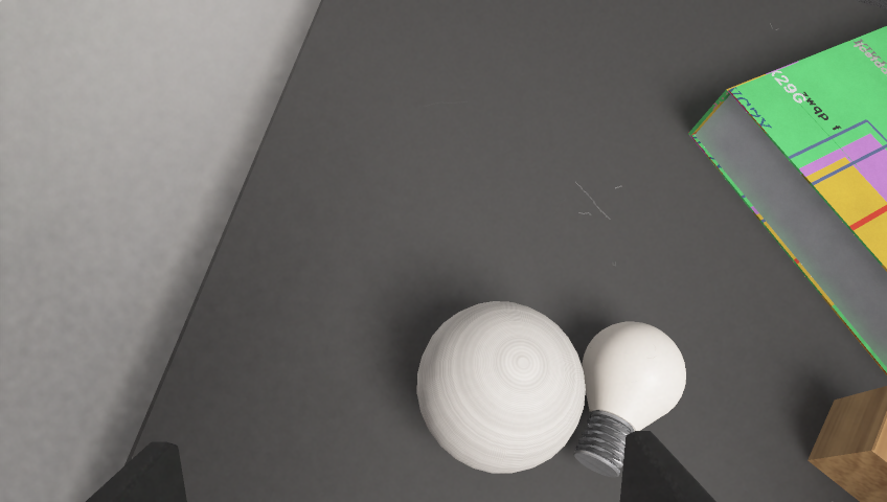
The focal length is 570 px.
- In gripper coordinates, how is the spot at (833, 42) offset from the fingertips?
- right: 10.1 inches, up: 3.1 inches and forward: 12.0 inches
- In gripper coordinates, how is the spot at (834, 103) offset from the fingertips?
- right: 7.9 inches, up: 1.7 inches and forward: 8.5 inches
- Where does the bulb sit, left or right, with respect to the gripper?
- right
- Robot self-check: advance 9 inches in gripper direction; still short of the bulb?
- no
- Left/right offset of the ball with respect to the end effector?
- right: 1.0 inches
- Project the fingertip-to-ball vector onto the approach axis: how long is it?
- ~3.3 inches
